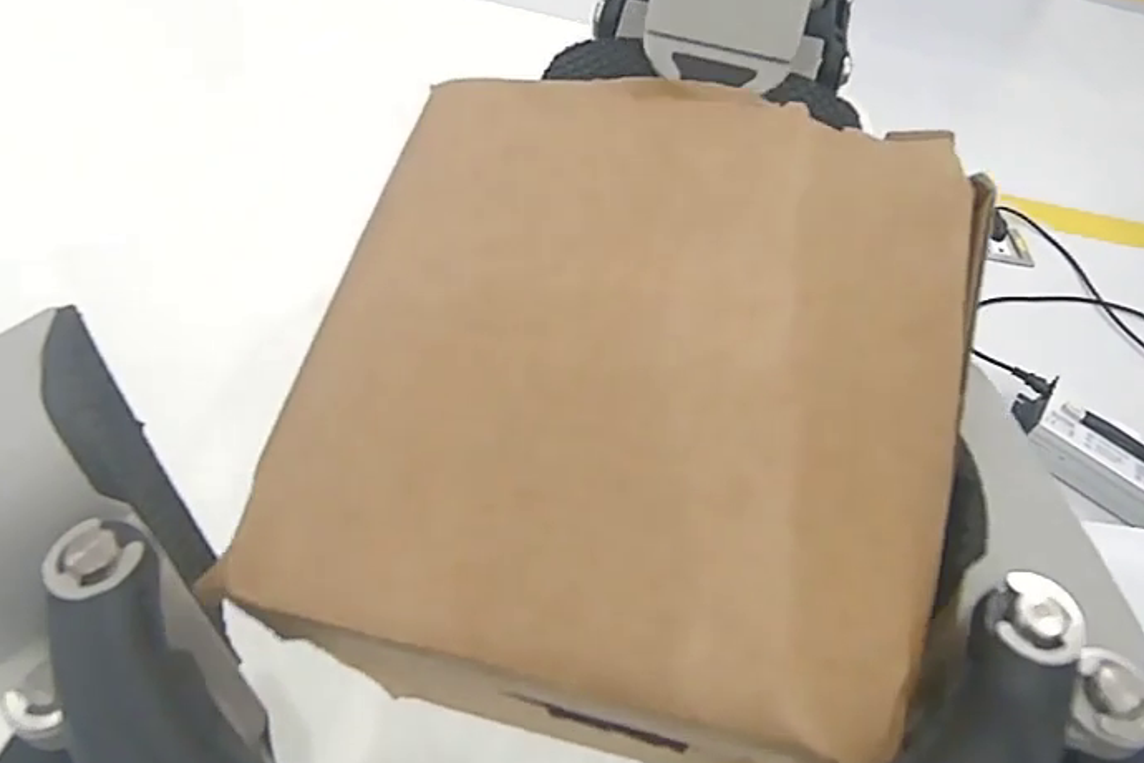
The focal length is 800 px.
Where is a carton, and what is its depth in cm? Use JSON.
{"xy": [620, 435], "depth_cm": 8.8}
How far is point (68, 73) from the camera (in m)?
0.410
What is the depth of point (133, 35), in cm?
44.7
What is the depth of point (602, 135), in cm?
10.9
